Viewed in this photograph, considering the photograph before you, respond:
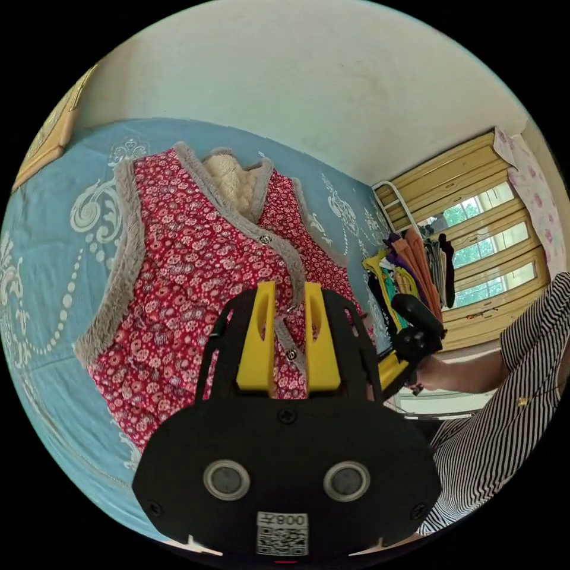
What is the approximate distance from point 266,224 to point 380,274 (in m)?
0.47

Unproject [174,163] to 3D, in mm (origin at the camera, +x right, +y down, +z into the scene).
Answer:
(-186, -208, 186)

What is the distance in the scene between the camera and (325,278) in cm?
37.6

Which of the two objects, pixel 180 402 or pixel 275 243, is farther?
pixel 275 243

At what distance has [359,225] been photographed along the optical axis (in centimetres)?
72.4

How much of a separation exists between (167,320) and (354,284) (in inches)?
20.27

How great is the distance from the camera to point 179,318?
17.2cm

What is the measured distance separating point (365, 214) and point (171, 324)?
3.356 feet

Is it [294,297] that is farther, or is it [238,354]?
[294,297]

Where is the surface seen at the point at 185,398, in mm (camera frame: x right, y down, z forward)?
(-119, 125, 148)

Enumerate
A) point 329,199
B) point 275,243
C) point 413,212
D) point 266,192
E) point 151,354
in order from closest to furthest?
point 151,354 < point 275,243 < point 266,192 < point 329,199 < point 413,212

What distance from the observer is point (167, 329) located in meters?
0.16

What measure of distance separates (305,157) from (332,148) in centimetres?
19.1

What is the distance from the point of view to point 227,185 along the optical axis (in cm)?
24.4

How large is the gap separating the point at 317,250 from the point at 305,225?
2.74 inches

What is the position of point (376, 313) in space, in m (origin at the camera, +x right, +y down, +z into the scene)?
(0.336, 0.083, 0.577)

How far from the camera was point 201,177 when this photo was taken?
210 mm

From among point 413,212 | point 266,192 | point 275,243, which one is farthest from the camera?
point 413,212

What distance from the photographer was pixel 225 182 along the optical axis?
9.54 inches

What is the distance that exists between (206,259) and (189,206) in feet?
0.30

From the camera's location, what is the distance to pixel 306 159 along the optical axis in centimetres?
60.6

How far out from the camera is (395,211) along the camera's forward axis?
1142 millimetres
